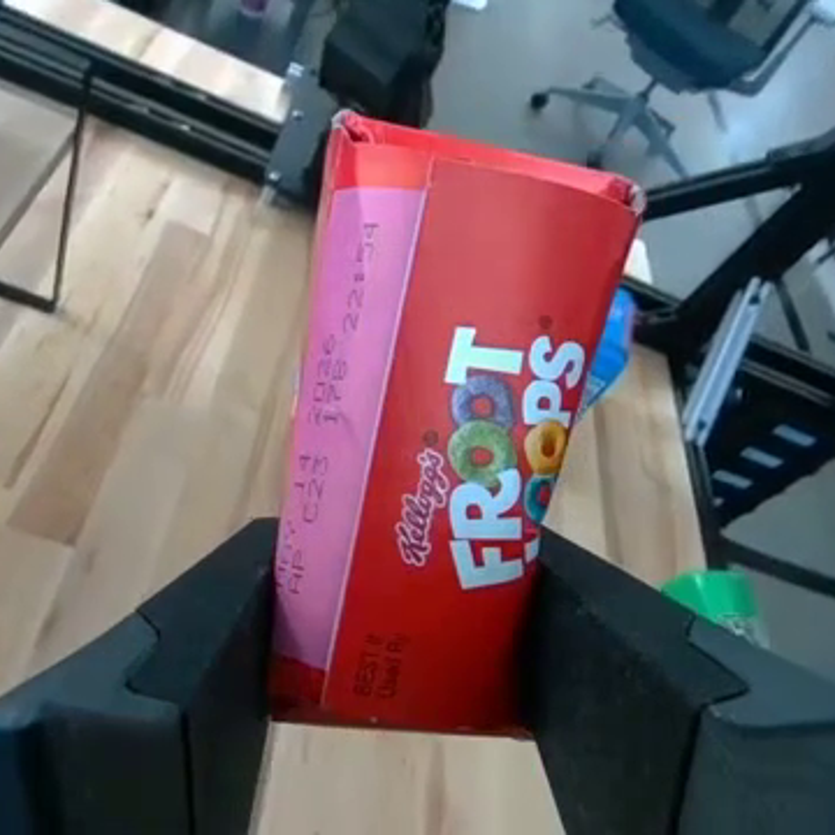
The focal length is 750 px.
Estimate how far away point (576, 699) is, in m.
0.079
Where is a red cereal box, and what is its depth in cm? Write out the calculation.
Position in the image: (474, 233)
Edges: (295, 411), (557, 472)
Apparent size = sqrt((557 - 295)**2 + (472 - 411)**2) = 269 px
Actual size ~ 3.1 cm
Distance = focal length * actual size / apparent size = 750 * 3.1 / 269 = 8.6 cm
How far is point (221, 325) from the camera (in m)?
0.548
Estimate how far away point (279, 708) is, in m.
0.085
